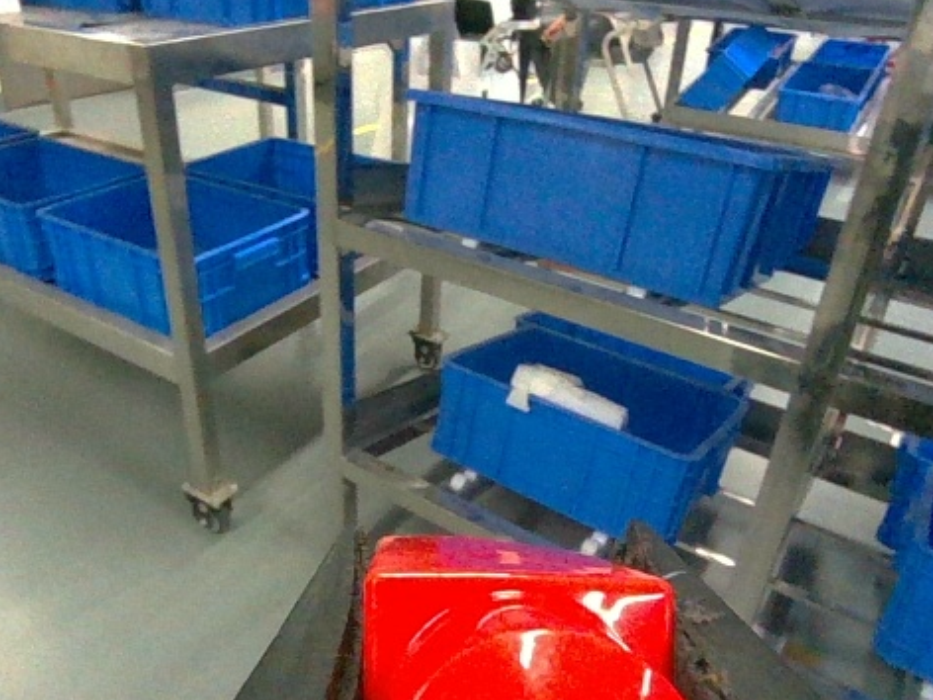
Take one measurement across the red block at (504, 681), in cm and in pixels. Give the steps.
Actual span ~ 2.8 cm
Endpoints: (360, 681), (675, 681)
Apparent span = 675 - 360 = 315 px
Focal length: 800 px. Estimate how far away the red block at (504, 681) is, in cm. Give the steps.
Depth = focal length * actual span / apparent span = 800 * 2.8 / 315 = 7.1 cm
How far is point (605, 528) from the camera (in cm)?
119.0
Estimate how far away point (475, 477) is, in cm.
130.6
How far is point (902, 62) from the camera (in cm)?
66.3
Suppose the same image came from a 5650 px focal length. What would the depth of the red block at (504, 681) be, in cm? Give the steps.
Depth = focal length * actual span / apparent span = 5650 * 2.8 / 315 = 50.2 cm
